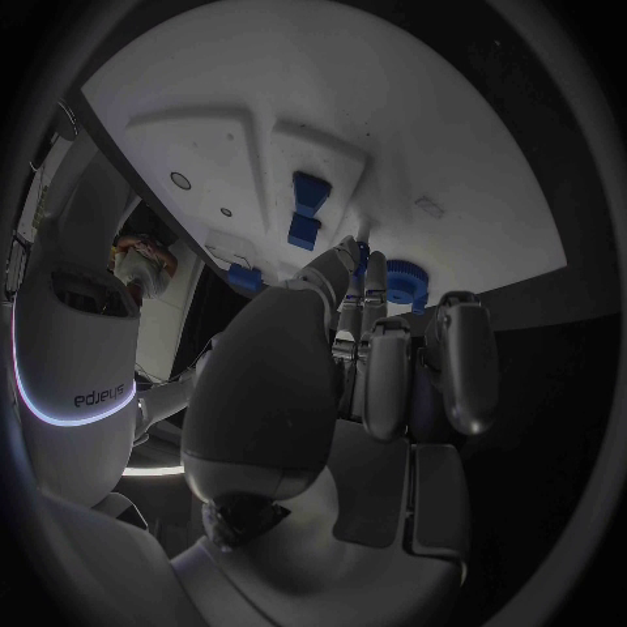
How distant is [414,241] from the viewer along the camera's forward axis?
128 mm

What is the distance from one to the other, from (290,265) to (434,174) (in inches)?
8.18

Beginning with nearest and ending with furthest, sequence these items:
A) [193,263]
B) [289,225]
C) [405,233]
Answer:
[405,233] < [289,225] < [193,263]

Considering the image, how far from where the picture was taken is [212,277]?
143.5 centimetres

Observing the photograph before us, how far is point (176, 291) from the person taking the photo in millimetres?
1271

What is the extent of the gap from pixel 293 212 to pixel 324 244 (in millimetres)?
43

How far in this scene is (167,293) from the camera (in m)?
1.229

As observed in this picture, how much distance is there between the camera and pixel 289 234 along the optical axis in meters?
0.130

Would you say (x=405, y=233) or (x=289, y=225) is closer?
(x=405, y=233)

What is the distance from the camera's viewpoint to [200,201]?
14.2 centimetres

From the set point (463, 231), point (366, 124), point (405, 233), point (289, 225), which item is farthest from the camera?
point (289, 225)

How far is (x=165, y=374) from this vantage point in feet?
4.113

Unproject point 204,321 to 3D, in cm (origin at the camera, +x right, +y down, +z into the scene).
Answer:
(-99.8, 5.0, 141.4)

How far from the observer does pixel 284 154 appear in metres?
0.084

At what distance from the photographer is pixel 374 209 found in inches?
4.57

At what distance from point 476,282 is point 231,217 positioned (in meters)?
0.252

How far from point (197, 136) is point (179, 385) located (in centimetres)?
67.5

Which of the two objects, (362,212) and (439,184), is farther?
(362,212)

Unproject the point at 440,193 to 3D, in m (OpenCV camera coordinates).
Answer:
(0.073, -0.057, 0.082)

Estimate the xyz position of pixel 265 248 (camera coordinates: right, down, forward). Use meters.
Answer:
(-0.068, -0.071, 0.229)

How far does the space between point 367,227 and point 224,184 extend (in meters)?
0.117

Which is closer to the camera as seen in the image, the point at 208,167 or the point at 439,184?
the point at 439,184

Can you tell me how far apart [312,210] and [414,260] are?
10.8cm
